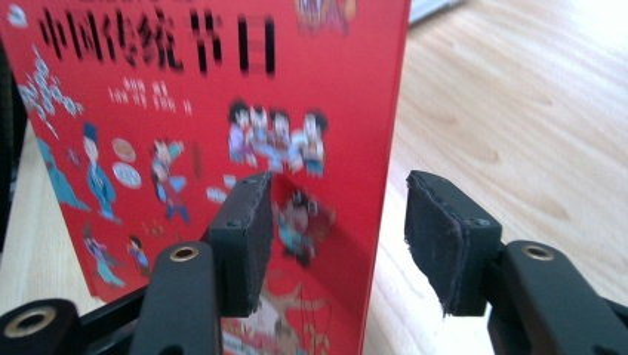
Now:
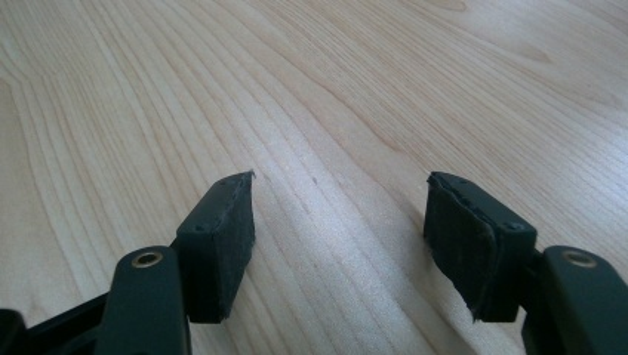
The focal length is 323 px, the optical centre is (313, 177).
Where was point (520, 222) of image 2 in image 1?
on the gripper
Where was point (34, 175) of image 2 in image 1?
hidden
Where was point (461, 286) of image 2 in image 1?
on the gripper
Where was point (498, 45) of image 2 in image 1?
[521, 198]
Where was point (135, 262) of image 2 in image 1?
on the gripper
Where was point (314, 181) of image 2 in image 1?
hidden
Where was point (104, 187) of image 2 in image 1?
hidden
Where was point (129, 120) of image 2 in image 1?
hidden
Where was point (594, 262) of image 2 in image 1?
on the gripper
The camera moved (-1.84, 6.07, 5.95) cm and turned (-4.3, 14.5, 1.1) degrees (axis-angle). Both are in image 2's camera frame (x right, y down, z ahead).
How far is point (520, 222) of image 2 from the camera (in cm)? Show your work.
Match in image 1: it moves with the camera, so can't triangulate
Depth by eye ~ 6.4 cm
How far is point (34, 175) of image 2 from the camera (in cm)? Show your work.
Match in image 1: hidden, so can't triangulate
Depth by eye ~ 12.0 cm
